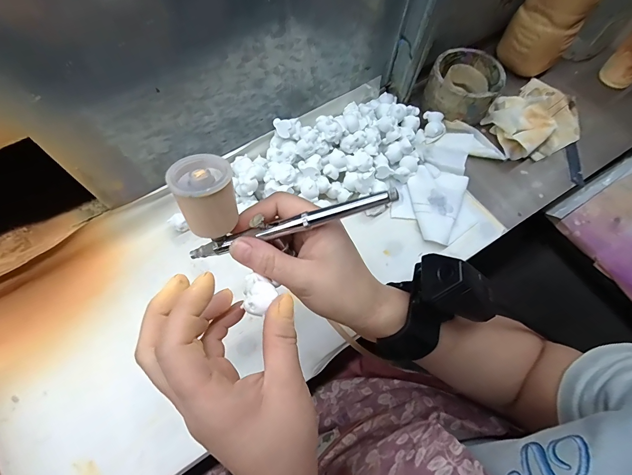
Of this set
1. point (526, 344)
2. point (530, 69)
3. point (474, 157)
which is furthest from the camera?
point (530, 69)

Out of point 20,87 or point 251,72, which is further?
point 251,72

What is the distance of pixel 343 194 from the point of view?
37.6 centimetres

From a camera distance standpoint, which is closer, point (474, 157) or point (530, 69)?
point (474, 157)

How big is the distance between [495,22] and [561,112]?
6.12 inches

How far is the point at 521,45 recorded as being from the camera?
443mm

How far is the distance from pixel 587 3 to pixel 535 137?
0.171 meters

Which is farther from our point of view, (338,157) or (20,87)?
(338,157)

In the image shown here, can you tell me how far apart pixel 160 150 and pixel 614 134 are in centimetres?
60.0

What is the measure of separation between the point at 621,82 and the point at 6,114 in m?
0.721

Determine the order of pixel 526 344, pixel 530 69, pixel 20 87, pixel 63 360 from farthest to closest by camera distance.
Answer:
pixel 530 69, pixel 63 360, pixel 526 344, pixel 20 87

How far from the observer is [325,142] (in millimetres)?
362

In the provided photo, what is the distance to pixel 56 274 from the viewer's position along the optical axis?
0.330 m

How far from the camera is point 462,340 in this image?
0.261 m

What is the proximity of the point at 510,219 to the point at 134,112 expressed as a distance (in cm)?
40.4

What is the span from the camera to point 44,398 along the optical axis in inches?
11.71

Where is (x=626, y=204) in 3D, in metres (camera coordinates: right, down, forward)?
(0.437, -0.046, 0.455)

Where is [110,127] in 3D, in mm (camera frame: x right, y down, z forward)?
(-163, -87, 256)

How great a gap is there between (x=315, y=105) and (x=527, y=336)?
1.041 feet

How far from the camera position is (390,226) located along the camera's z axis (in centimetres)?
37.4

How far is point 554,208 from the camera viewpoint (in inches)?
17.44

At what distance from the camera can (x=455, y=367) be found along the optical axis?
271mm

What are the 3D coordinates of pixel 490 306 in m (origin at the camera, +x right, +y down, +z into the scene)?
(0.128, 0.050, 0.237)
